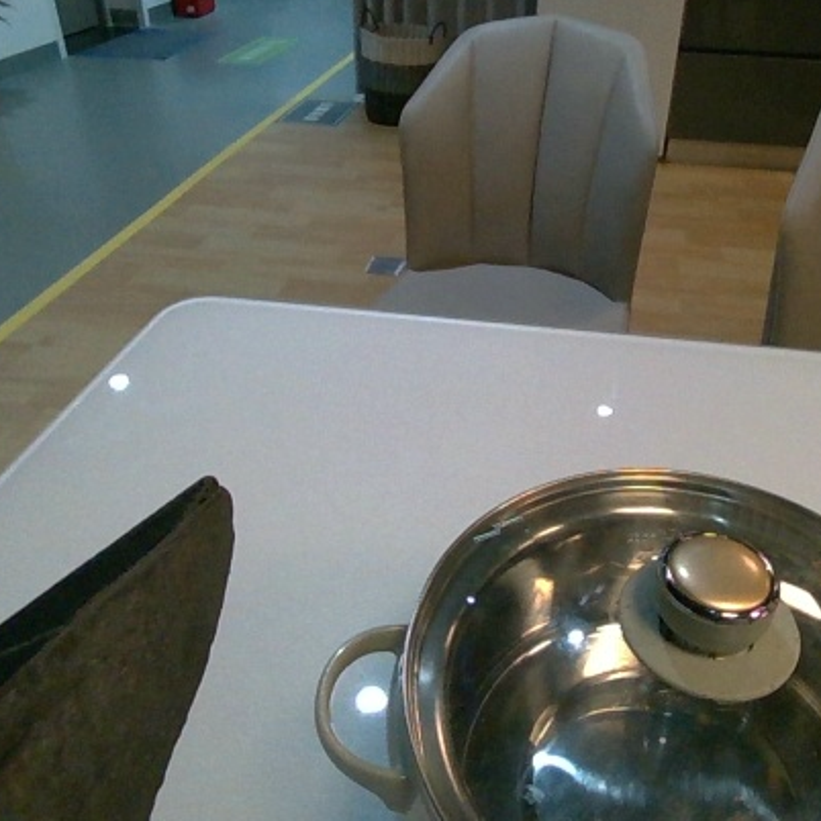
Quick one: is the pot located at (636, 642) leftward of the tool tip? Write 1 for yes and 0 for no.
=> 0
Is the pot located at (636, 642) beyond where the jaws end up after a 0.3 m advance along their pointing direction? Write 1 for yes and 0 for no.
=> 0
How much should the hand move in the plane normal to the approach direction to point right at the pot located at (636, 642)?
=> 0.046 m right; 0.181 m down
